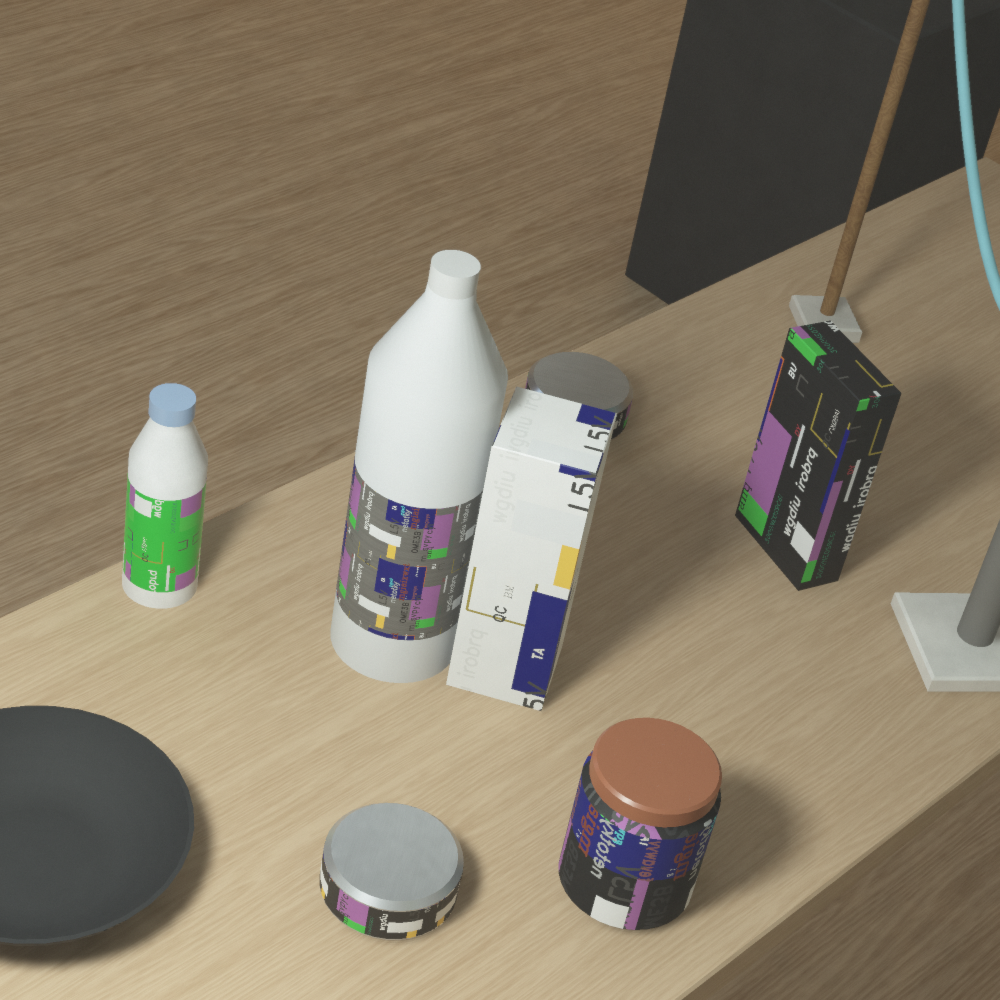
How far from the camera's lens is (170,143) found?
3.307 m

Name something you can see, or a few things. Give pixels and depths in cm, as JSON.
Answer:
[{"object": "box", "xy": [816, 453], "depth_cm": 153.6}, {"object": "bottle", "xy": [165, 502], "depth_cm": 141.3}]

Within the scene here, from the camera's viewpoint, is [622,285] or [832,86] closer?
[832,86]

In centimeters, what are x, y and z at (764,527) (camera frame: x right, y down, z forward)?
(19.9, 2.1, 161.4)

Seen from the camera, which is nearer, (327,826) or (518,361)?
(327,826)

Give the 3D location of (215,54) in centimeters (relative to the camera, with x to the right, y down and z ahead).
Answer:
(-47.0, -73.6, 354.4)

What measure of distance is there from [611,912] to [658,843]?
69 millimetres

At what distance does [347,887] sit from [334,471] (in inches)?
16.99

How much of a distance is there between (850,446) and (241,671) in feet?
1.481

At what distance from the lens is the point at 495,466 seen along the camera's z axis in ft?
4.383

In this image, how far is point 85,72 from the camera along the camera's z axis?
11.267 feet

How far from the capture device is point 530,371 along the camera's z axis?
66.87 inches

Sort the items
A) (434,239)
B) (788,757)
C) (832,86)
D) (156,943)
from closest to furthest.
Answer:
(156,943) < (788,757) < (832,86) < (434,239)

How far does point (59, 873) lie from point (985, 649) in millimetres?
680

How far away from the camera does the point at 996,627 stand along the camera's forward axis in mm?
1542

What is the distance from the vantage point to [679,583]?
1577 millimetres

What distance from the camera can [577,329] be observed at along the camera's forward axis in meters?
3.086

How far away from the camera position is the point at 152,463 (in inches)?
55.08
